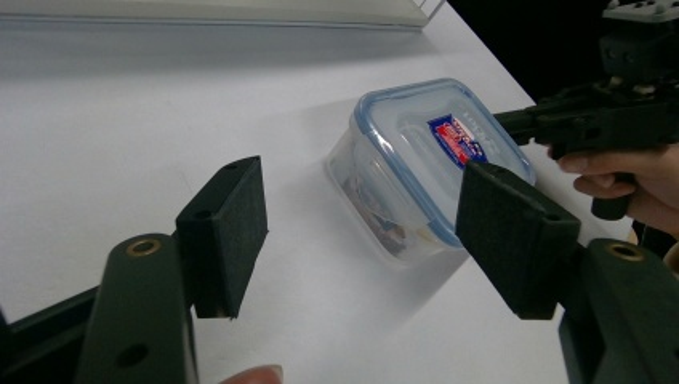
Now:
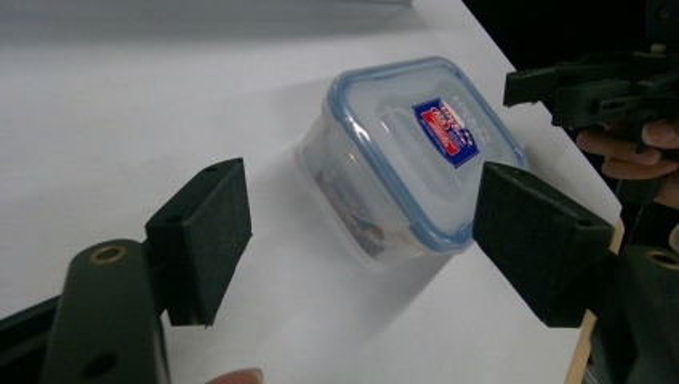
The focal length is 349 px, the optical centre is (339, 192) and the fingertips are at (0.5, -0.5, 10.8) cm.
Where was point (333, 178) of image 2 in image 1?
[359, 184]
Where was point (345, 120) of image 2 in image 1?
[370, 133]
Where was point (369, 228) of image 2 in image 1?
[391, 228]
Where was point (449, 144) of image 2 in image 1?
[461, 154]
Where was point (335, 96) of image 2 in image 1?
[361, 113]
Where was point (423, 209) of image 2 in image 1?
[440, 209]
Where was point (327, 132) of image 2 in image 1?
[354, 144]
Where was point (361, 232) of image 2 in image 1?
[384, 233]
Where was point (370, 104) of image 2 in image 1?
[391, 120]
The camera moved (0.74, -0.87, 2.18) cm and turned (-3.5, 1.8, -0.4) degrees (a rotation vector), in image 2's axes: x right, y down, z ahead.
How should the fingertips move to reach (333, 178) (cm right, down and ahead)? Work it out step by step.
Match in image 1: (359, 184)
Lens distortion: small
Without the rotation = (359, 184) rotated by (3.5, -1.8, 0.4) degrees = (348, 163)
Parallax in x = 348 - 333 = 15 px
Pixels from centre = 348 - 339 = 9 px
Depth = (focal length × move right - pixels from centre × move ahead) / parallax = (349 × 0.74 - 9 × 2.18) / 15 = (258.26 - 19.62) / 15 = 238.64 / 15 = 15.9 cm
Right of the camera = (x - centre x) × depth / focal length = (333 - 339) × 15.9 / 349 = -0.3 cm
Down from the camera = (y - centre y) × depth / focal length = (178 - 192) × 15.9 / 349 = -0.6 cm
From the fingertips = (right, down, depth) - fingertips = (-0.3, -0.6, 15.9) - (0.5, -0.5, 10.8) = (-0.8, -0.1, 5.1) cm
If I closed now, would that point be between the fingertips? no
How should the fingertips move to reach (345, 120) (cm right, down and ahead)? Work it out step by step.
Match in image 1: (370, 133)
Lens distortion: small
Without the rotation = (370, 133) rotated by (3.5, -1.8, 0.4) degrees = (360, 111)
Parallax in x = 360 - 345 = 15 px
Pixels from centre = 360 - 339 = 21 px
Depth = (focal length × move right - pixels from centre × move ahead) / parallax = (349 × 0.74 - 21 × 2.18) / 15 = (258.26 - 45.78) / 15 = 212.48 / 15 = 14.2 cm
Right of the camera = (x - centre x) × depth / focal length = (345 - 339) × 14.2 / 349 = 0.2 cm
Down from the camera = (y - centre y) × depth / focal length = (120 - 192) × 14.2 / 349 = -2.9 cm
From the fingertips = (right, down, depth) - fingertips = (0.2, -2.9, 14.2) - (0.5, -0.5, 10.8) = (-0.3, -2.4, 3.4) cm
If I closed now, would that point be between the fingertips? no
